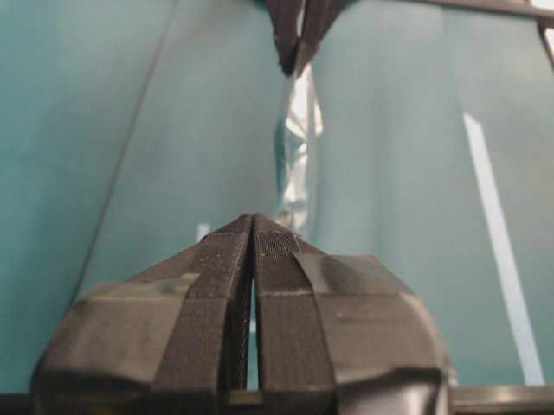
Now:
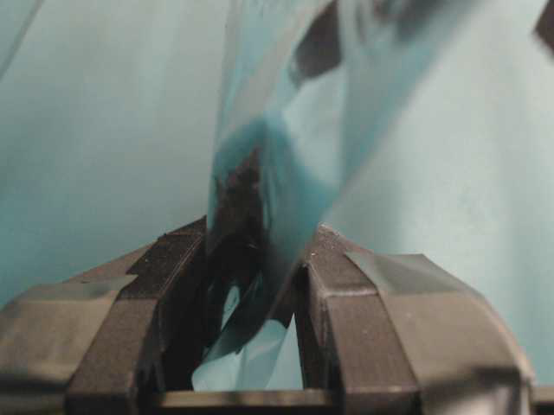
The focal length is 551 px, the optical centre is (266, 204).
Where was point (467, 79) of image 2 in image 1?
[362, 165]
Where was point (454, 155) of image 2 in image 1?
[351, 198]
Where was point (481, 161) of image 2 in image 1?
[364, 201]
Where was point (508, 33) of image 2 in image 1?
[386, 143]
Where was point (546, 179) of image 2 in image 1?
[394, 209]
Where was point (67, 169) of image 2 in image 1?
[180, 202]
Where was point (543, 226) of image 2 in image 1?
[388, 229]
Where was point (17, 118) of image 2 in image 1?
[157, 181]
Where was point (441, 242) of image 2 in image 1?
[341, 233]
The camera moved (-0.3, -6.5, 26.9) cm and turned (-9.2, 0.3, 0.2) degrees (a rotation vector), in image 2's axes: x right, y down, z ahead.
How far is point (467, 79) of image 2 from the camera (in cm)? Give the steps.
Same point in image 1: (362, 165)
Lens distortion: small
Without the rotation = (362, 165) rotated by (9.2, -0.3, -0.2) degrees = (361, 74)
Disparity in x = 361 - 467 = -106 px
Pixels from centre = 361 - 266 = 95 px
Depth = (focal length × move right - pixels from centre × move ahead) / disparity = (551 × (-0.3) - 95 × 26.9) / (-106) = (-165.3 - 2555.5) / (-106) = -2720.8 / (-106) = 25.7 cm
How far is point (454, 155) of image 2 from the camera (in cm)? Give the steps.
Same point in image 1: (351, 198)
Lens distortion: small
Without the rotation = (351, 198) rotated by (9.2, -0.3, -0.2) degrees = (349, 108)
Disparity in x = 349 - 454 = -105 px
Pixels from centre = 349 - 266 = 83 px
Depth = (focal length × move right - pixels from centre × move ahead) / disparity = (551 × (-0.3) - 83 × 26.9) / (-105) = (-165.3 - 2232.7) / (-105) = -2398 / (-105) = 22.8 cm
